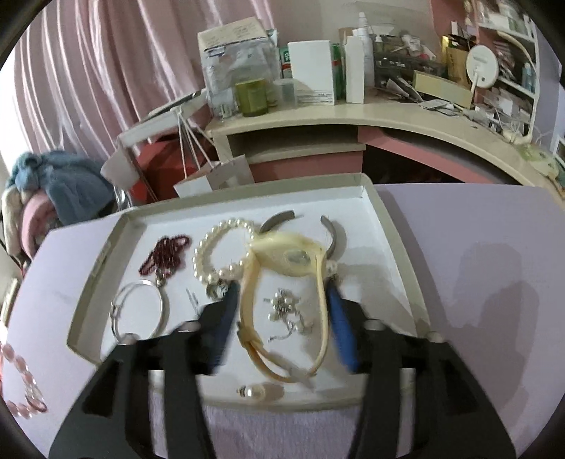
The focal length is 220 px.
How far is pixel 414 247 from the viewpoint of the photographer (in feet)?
0.539

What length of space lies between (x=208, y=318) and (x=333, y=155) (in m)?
0.543

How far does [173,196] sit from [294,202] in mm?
491

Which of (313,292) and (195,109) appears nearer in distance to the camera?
(313,292)

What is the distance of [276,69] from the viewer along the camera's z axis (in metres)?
0.461

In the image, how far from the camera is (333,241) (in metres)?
0.176

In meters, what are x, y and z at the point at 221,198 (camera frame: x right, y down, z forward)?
(-0.065, -0.032, 0.224)

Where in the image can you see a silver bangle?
(141,312)

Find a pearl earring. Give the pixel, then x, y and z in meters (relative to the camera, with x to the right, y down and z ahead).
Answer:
[252, 392], at (-0.018, 0.099, 0.105)

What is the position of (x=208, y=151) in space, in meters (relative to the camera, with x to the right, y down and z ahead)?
(-0.194, -0.203, 0.524)

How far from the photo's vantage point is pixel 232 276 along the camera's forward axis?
0.560ft

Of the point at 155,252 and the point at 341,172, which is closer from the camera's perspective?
the point at 155,252

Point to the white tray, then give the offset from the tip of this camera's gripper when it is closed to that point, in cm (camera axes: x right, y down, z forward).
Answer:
(385, 226), offset (8.4, -3.9, 3.6)

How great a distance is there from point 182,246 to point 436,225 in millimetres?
255

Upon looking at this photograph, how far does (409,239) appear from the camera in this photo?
0.171 meters

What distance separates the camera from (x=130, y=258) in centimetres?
20.9

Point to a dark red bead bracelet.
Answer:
(165, 254)

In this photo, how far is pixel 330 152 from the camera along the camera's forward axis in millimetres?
534

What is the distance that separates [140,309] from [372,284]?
0.202 m

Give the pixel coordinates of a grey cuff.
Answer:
(332, 232)

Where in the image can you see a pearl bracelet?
[212, 257]

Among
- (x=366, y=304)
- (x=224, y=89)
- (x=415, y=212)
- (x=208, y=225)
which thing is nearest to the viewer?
(x=366, y=304)

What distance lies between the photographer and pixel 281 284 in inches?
6.41
